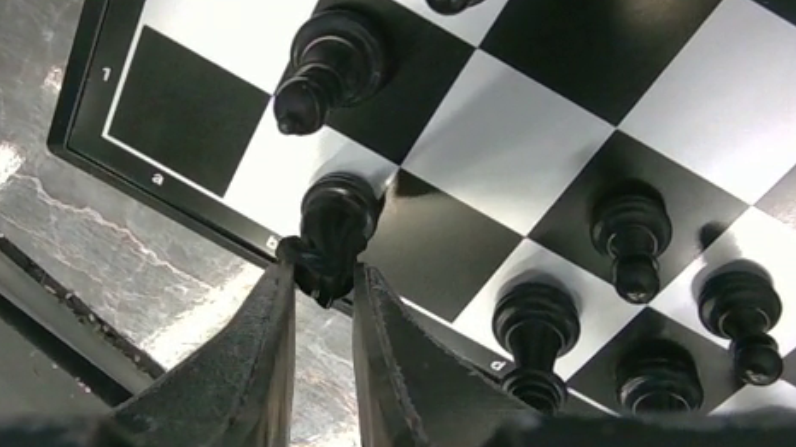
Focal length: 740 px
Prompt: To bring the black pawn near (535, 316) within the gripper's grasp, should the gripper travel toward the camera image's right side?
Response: yes

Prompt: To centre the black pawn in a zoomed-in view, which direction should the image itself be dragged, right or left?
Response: left

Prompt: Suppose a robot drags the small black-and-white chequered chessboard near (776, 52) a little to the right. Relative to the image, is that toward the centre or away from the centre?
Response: away from the centre

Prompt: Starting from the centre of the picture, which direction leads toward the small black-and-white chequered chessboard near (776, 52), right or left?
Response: right

